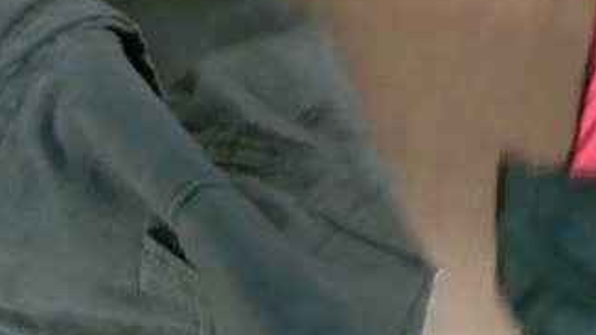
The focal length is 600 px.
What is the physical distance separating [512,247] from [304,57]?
0.204 m

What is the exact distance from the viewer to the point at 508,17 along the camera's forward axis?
1.495ft

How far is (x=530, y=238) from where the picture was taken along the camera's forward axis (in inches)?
16.93

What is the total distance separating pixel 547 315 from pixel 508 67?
0.185 meters

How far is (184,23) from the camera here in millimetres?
435

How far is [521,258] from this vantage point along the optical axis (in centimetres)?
42.9

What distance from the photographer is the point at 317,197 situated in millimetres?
390

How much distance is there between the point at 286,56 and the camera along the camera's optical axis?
418 millimetres

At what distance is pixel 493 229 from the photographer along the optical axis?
1.446 ft

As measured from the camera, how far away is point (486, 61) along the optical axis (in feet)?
1.484

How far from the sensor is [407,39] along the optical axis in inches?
17.84

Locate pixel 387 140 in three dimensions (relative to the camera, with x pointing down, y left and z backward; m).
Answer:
(-0.020, -0.067, -0.446)

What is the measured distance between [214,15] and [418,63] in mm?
157

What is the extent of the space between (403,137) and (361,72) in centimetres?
5.8

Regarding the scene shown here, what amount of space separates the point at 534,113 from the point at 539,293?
0.134 m

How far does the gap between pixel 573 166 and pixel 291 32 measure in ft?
0.763

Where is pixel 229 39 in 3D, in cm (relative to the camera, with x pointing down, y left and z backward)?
(-9.2, 4.9, -42.8)

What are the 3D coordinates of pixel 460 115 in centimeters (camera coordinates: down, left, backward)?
(-4.0, -12.3, -44.8)
